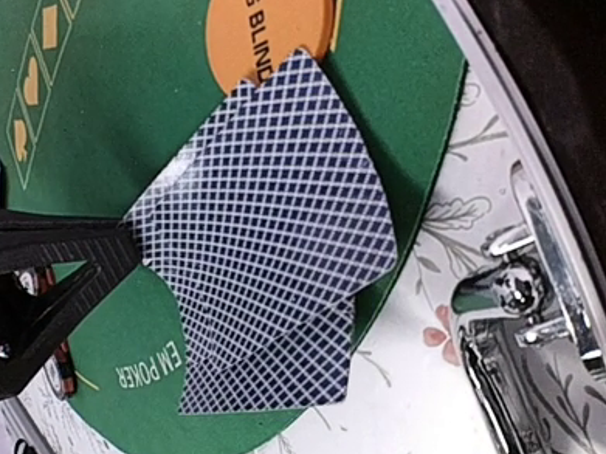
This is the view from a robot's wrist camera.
straight-line distance pixel x=137, y=445 to pixel x=37, y=203 (centimetres)	15.9
pixel x=447, y=279 camera distance (centimetres)	11.7
sensor-to-pixel x=137, y=445 distance (centimetres)	25.1
sensor-to-pixel x=37, y=203 distance (centimetres)	30.1
pixel x=327, y=132 distance to camera (centimetres)	12.7
pixel x=320, y=33 z distance from camera (centimetres)	12.4
pixel x=397, y=237 distance to camera (centimetres)	12.2
lens-to-pixel x=275, y=428 distance (centimetres)	16.4
